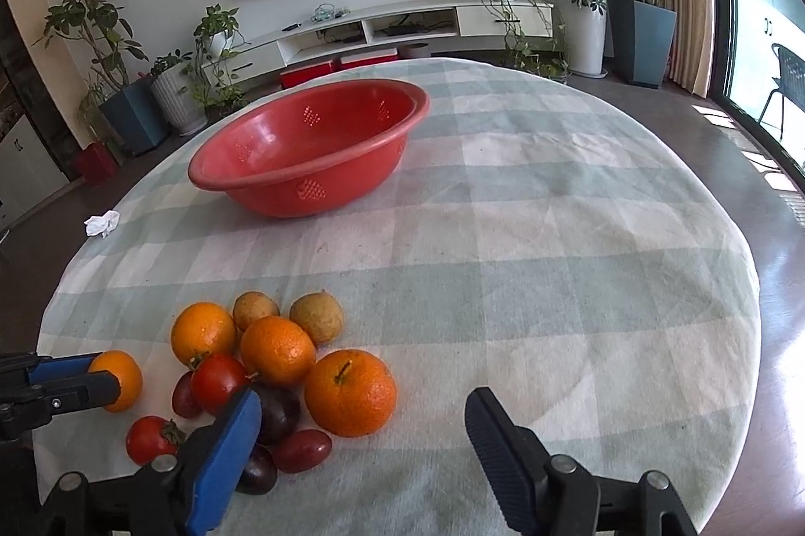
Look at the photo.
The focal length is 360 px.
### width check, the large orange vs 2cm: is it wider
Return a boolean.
True

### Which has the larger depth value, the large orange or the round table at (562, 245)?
The round table

